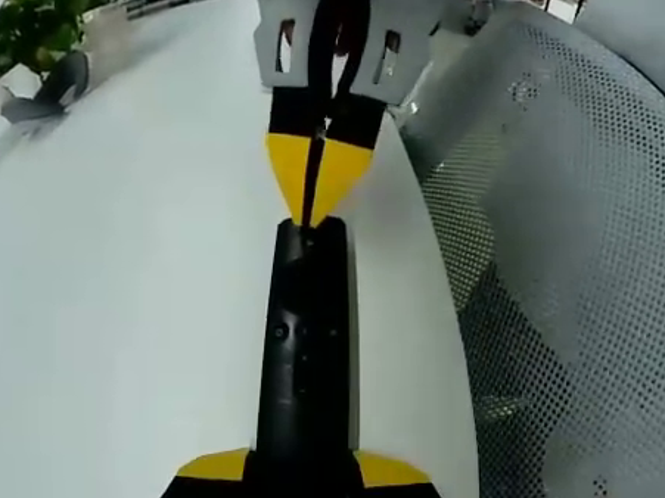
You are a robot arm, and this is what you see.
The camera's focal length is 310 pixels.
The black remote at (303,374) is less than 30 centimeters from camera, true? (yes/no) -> Yes
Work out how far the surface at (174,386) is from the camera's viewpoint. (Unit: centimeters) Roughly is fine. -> 13 centimeters
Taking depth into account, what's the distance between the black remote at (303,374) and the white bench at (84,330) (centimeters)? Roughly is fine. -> 14 centimeters
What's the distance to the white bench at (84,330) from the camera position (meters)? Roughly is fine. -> 0.14 meters
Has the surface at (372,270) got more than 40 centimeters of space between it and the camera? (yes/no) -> No
